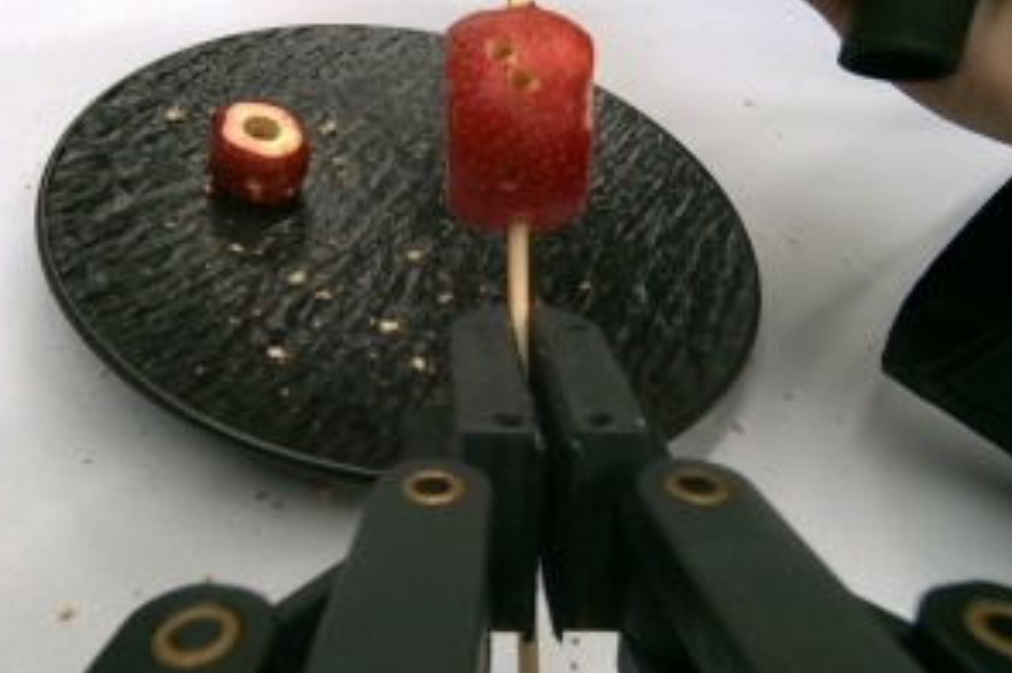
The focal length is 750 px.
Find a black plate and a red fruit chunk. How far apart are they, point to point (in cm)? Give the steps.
Black plate: at (180, 266), depth ≈ 19.7 cm
Red fruit chunk: at (516, 49), depth ≈ 9.1 cm
Gap in the image plane ≈ 8.0 cm
Depth gap = 19.7 − 9.1 = 10.6 cm
Straight-line distance = √(gap in the image plane² + depth gap²) = √(8.0² + 10.6²) = 13.3 cm
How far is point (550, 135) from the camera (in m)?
0.093
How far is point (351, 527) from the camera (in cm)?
16.9
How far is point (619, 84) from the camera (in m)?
0.346
